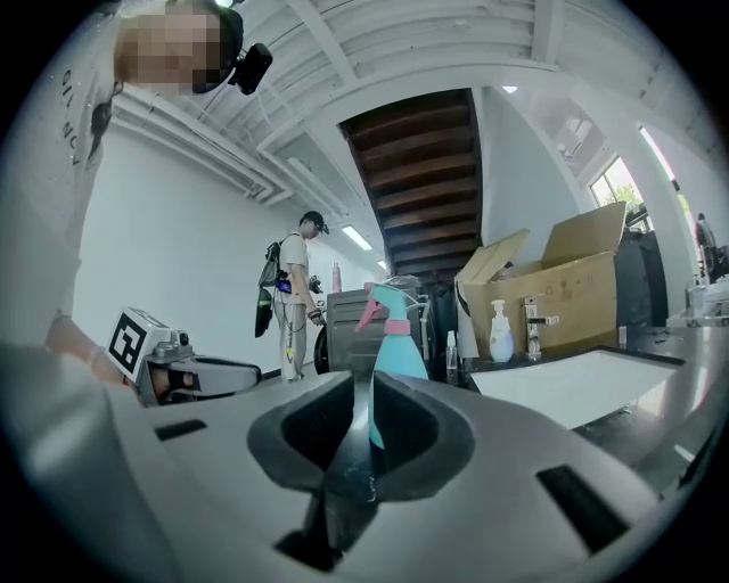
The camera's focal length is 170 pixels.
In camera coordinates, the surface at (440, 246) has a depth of 7.2 feet.
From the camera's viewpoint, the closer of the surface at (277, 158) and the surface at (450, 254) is the surface at (277, 158).
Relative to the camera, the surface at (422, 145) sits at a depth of 4.2 feet.
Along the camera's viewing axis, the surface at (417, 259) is 8.0 feet out.
